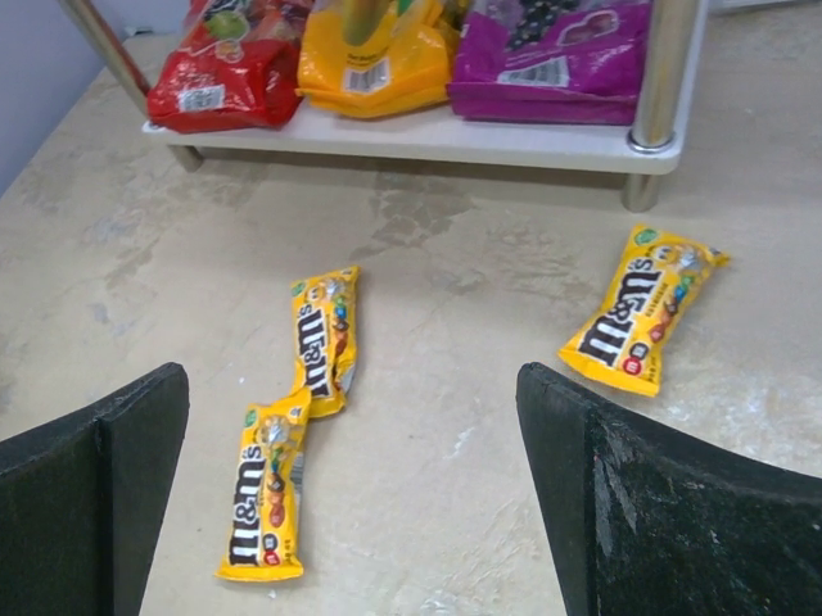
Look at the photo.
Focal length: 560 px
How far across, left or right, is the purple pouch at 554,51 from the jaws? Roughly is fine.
Right by 14 cm.

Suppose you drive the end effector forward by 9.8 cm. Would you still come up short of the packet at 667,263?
Yes.

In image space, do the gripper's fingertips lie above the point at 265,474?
Yes.

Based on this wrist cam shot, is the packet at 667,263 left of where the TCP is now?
No.

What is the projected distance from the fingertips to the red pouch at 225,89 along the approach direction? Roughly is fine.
38 cm.

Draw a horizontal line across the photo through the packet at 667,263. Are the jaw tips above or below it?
Below.

